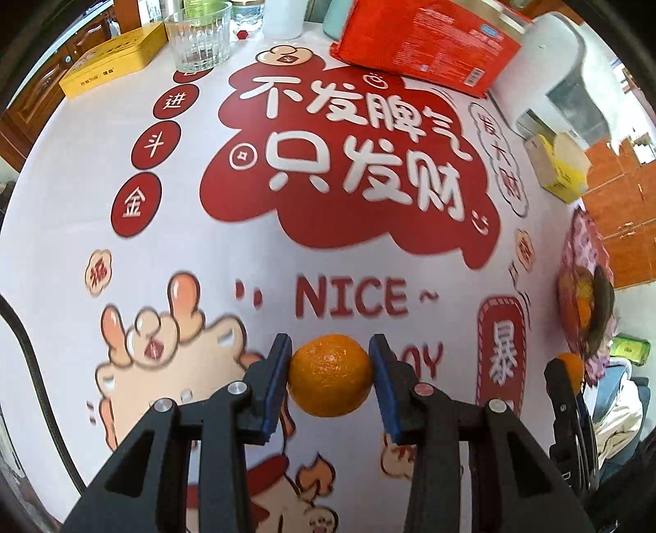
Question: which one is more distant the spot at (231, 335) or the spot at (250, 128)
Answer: spot at (250, 128)

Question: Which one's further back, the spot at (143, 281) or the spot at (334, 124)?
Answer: spot at (334, 124)

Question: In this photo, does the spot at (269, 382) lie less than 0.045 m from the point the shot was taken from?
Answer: No

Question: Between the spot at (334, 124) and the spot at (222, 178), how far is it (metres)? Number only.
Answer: 0.126

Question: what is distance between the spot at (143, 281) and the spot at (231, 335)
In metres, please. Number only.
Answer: 0.086

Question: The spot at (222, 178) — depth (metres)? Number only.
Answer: 0.190

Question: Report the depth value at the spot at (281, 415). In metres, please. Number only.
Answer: 0.167

